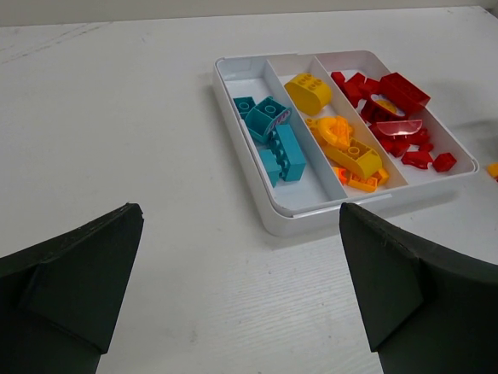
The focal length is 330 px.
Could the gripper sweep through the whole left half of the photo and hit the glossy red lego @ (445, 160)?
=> No
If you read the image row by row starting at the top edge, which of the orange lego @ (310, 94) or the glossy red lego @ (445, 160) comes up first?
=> The orange lego
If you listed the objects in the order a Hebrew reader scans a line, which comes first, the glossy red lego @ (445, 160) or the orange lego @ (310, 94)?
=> The glossy red lego
